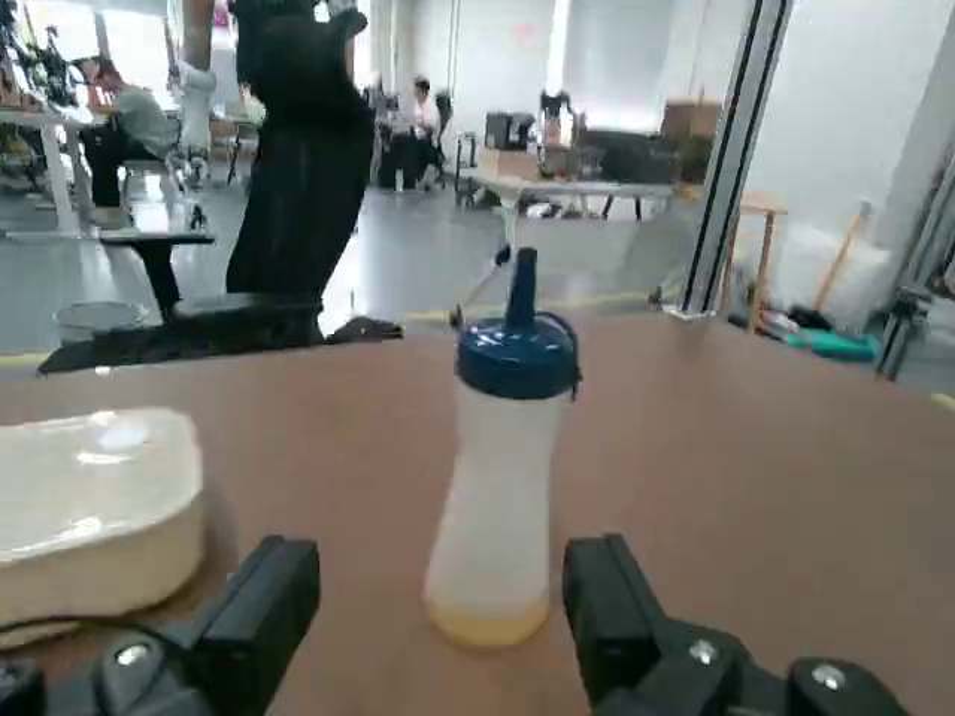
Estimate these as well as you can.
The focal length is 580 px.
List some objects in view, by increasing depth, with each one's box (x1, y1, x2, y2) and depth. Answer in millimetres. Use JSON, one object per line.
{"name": "cream ceramic dish", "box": [0, 409, 204, 624], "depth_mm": 268}
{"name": "clear squeeze bottle", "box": [425, 249, 579, 646], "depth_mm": 295}
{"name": "black office chair", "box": [40, 0, 401, 373], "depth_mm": 1152}
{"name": "white table", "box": [460, 169, 674, 248], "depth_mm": 2361}
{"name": "cardboard box", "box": [478, 148, 539, 180], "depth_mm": 2437}
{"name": "wooden stool", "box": [679, 186, 788, 333], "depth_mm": 2511}
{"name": "cardboard box", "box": [661, 100, 722, 142], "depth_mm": 2812}
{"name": "white table", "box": [0, 107, 106, 234], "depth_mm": 3678}
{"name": "black office chair", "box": [434, 91, 454, 188], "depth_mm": 5740}

